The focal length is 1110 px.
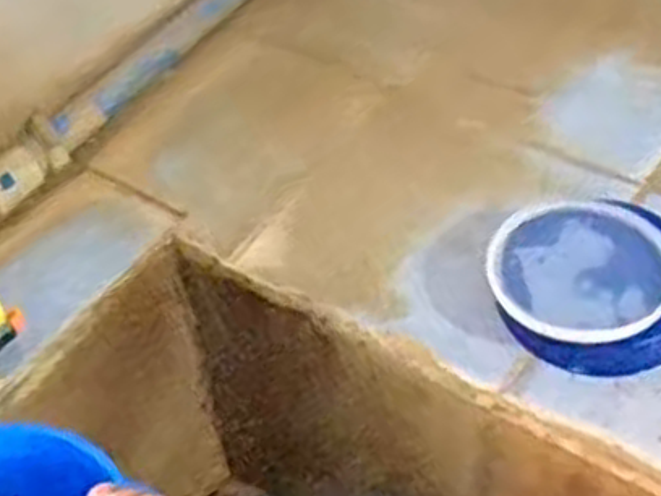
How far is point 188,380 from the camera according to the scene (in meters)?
0.873

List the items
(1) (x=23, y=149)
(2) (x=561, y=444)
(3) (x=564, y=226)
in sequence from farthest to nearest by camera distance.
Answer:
(1) (x=23, y=149) → (3) (x=564, y=226) → (2) (x=561, y=444)

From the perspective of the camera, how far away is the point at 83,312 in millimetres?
708

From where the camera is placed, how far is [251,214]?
2.471ft

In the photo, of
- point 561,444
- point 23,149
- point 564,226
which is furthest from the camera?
point 23,149

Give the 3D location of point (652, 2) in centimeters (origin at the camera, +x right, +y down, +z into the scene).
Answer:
(25.5, -19.5, 88.5)

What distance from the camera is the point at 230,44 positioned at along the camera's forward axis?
0.873m

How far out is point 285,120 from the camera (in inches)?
32.26

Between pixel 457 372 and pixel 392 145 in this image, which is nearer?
pixel 457 372

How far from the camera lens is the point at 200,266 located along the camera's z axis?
2.447 ft

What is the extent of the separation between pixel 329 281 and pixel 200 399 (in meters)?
0.216

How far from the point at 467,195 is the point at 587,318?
0.151 metres

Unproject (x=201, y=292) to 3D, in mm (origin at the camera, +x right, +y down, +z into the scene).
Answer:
(-90, 31, 775)

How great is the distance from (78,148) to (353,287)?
0.246m

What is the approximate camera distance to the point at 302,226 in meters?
0.742

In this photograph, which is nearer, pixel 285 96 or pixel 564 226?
pixel 564 226

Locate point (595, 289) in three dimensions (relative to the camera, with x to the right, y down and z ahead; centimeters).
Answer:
(15.5, 2.4, 65.5)

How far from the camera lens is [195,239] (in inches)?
29.40

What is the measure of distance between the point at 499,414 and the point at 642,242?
0.455 ft

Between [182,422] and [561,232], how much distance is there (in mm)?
322

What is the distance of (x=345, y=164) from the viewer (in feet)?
2.575

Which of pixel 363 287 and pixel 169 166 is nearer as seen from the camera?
pixel 363 287

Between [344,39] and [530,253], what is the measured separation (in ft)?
0.841
